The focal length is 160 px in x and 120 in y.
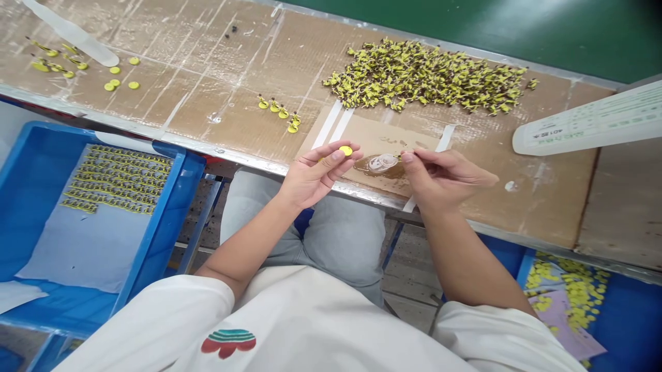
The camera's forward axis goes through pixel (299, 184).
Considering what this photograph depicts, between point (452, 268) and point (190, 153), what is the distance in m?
0.625

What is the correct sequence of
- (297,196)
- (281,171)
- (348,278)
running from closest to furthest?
(297,196) → (281,171) → (348,278)

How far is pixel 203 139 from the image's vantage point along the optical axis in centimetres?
29.3

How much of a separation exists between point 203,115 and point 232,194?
0.215 m

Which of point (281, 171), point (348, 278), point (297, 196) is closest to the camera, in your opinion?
point (297, 196)

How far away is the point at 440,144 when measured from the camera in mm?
282

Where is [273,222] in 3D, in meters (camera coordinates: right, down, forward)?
(-0.040, 0.077, 0.250)

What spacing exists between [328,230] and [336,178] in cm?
18.5

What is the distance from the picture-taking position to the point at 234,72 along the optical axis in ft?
0.999

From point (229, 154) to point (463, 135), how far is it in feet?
1.387

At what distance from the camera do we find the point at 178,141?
0.294 m

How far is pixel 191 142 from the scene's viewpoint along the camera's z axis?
0.960ft

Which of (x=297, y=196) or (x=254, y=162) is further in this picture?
(x=254, y=162)

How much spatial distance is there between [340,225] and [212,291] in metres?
0.248

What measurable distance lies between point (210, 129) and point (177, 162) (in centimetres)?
18.7

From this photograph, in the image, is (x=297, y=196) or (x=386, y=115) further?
(x=386, y=115)

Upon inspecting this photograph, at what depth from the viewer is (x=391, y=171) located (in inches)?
10.94

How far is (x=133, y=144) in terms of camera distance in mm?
513

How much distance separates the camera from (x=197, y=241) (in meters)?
0.513

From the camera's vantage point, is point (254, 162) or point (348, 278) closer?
point (254, 162)

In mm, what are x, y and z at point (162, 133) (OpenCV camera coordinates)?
(-248, -123, 293)

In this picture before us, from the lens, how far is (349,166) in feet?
0.680

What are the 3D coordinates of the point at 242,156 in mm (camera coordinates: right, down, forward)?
(-103, -67, 290)
